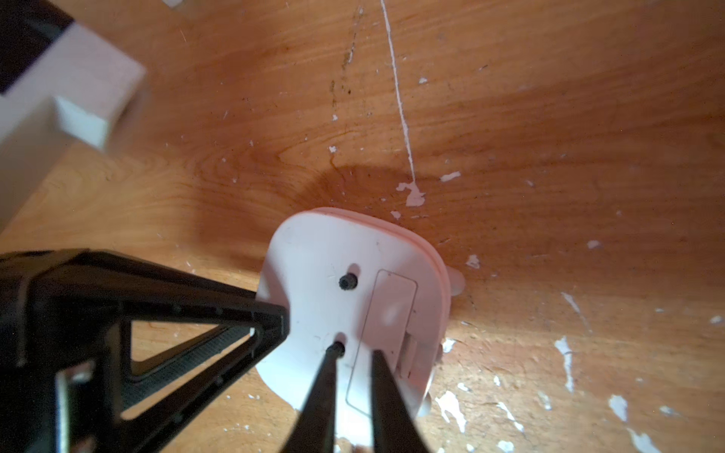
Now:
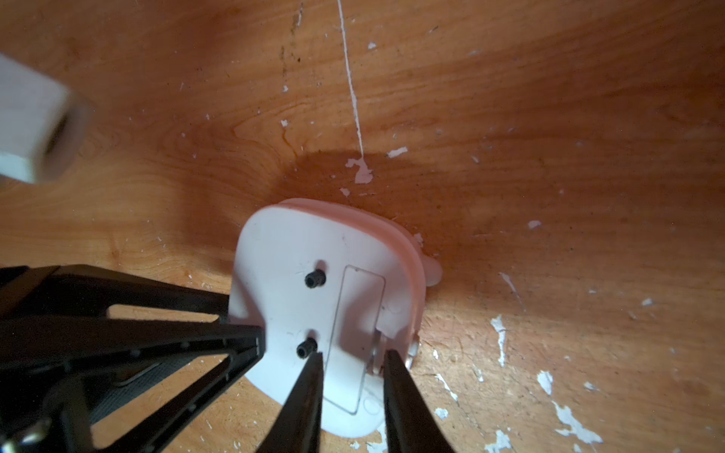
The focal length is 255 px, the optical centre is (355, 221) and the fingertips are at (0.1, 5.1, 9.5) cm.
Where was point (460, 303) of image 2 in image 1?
[521, 325]
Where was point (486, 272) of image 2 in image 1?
[548, 293]
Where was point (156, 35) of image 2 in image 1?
[202, 68]
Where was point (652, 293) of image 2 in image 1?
[720, 311]
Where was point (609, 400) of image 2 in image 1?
[689, 425]
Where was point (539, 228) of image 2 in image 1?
[598, 249]
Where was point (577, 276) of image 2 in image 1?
[642, 295]
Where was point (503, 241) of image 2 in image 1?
[563, 261]
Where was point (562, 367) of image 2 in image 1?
[634, 390]
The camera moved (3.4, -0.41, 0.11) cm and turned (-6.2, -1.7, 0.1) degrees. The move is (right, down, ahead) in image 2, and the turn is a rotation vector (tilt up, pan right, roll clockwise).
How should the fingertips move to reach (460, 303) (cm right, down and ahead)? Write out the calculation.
In image 1: (521, 325)
Lens distortion: small
With the camera's turn undone = (521, 325) rotated by (6.2, 1.7, -0.1) degrees = (526, 295)
Disparity in x = 526 - 460 = 66 px
Pixels from centre = 526 - 355 = 171 px
Depth = (focal length * move right - pixels from centre * move ahead) / disparity = (255 * 3.4 - 171 * 0.11) / 66 = (867 - 18.81) / 66 = 848.19 / 66 = 12.9 cm
Right of the camera ≈ 5.3 cm
Down from the camera ≈ 3.8 cm
Offset = (right, down, depth) - fingertips = (5.3, 3.8, 12.9) - (0.1, 5.1, 9.5) = (5.2, -1.3, 3.4) cm
Is that point where the fingertips would close? no
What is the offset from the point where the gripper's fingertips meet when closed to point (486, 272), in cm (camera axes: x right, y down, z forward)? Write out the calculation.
In image 1: (548, 293)
Lens distortion: small
With the camera's turn undone = (548, 293) rotated by (6.2, 1.7, -0.1) degrees = (555, 265)
Disparity in x = 555 - 486 = 69 px
Pixels from centre = 555 - 355 = 200 px
Depth = (focal length * move right - pixels from centre * move ahead) / disparity = (255 * 3.4 - 200 * 0.11) / 69 = (867 - 22) / 69 = 845 / 69 = 12.2 cm
Right of the camera = (x - centre x) * depth / focal length = (486 - 355) * 12.2 / 255 = 6.3 cm
Down from the camera = (y - centre y) * depth / focal length = (272 - 221) * 12.2 / 255 = 2.4 cm
Offset = (right, down, depth) - fingertips = (6.3, 2.4, 12.2) - (0.1, 5.1, 9.5) = (6.2, -2.7, 2.7) cm
Is that point where the fingertips would close? no
